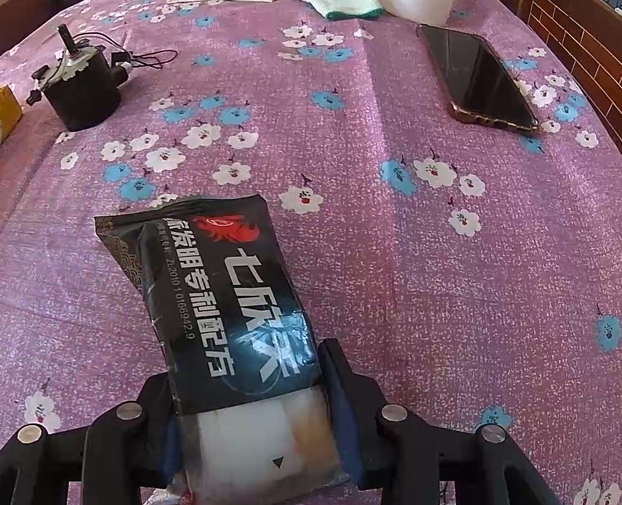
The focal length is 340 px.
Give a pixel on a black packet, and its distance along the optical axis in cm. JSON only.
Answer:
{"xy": [229, 301], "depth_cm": 10.0}

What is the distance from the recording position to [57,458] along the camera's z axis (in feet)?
0.177

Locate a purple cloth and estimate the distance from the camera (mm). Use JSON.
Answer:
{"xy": [375, 205], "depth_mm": 173}

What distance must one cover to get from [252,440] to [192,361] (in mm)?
28

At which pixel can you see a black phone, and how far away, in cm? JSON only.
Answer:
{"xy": [476, 77], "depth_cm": 23.7}

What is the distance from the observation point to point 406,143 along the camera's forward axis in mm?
199

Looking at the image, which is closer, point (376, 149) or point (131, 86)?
point (376, 149)

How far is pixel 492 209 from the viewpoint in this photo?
0.574 ft

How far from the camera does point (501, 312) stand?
5.62 inches

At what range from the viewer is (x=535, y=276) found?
0.498 ft

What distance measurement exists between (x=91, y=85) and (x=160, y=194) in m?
0.124

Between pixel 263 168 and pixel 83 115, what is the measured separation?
0.162 meters

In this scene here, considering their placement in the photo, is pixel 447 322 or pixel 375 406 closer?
pixel 375 406

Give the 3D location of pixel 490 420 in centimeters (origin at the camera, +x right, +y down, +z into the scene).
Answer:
(7.8, 6.8, 11.8)

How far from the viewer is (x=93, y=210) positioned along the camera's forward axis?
0.572 ft

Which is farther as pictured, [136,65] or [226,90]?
[136,65]

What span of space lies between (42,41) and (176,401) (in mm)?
690

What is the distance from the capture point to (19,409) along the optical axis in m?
0.110

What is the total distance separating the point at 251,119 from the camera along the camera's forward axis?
21.2cm

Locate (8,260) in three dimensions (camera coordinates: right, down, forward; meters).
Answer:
(-0.190, 0.004, 0.155)
